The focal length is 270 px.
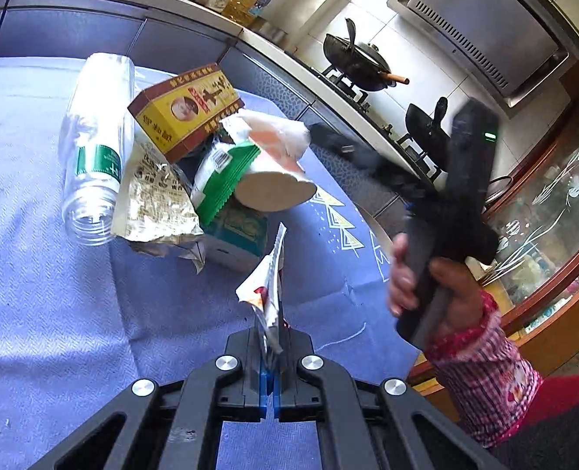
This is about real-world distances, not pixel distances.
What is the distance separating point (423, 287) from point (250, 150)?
15.5 cm

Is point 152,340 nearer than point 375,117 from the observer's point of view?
Yes

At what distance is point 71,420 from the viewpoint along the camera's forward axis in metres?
0.08

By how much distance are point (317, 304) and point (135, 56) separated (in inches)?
29.90

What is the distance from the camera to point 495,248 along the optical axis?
13.8 cm

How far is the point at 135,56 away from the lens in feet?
1.70

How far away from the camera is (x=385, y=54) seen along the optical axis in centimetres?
100.2

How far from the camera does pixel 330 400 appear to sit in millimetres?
63

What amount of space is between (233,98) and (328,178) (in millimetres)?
289

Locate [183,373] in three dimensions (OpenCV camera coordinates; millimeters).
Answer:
(-65, 87, 141)

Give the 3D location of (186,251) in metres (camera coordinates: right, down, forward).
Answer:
(-0.069, 0.011, 0.170)

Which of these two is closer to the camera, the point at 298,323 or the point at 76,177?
the point at 76,177

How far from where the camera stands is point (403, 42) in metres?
0.94

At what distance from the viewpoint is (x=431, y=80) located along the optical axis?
3.162ft

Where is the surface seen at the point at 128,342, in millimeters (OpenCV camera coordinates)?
(-95, 64, 128)

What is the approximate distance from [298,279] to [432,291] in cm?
14.0

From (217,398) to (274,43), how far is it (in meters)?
1.33

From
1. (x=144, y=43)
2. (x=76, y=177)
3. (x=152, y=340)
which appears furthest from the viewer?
(x=144, y=43)

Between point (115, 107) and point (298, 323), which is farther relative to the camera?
point (298, 323)

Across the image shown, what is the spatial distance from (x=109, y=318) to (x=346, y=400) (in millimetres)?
140

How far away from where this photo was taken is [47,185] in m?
0.14

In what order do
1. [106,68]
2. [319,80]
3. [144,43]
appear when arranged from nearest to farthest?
[106,68]
[144,43]
[319,80]

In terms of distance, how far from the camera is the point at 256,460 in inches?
5.16
